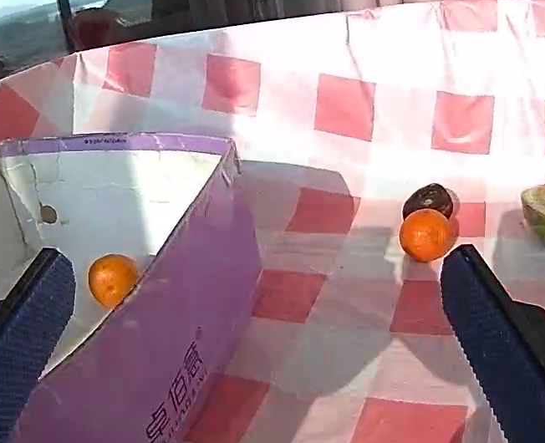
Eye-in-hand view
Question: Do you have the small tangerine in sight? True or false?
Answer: true

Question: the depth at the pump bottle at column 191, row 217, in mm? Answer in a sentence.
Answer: I can't answer that: there isn't a pump bottle in the photo.

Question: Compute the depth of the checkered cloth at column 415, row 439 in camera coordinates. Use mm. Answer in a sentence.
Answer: Measured from the camera, the checkered cloth at column 415, row 439 is 246 mm away.

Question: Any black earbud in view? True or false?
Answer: false

